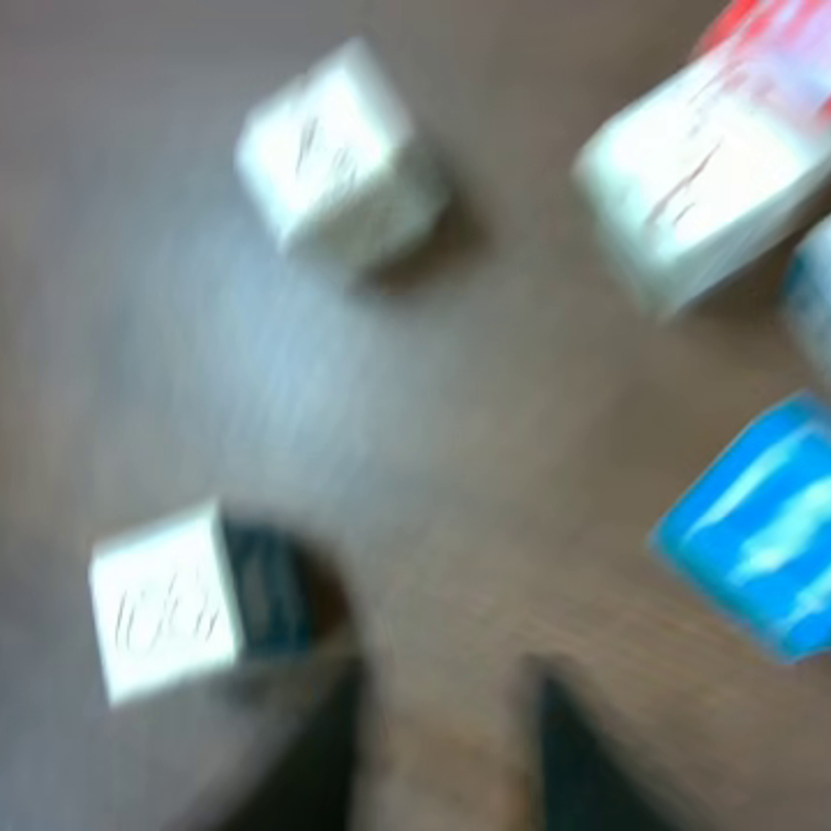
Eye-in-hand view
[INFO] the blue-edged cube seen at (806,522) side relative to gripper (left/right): Right
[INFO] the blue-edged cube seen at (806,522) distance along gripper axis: 1 inch
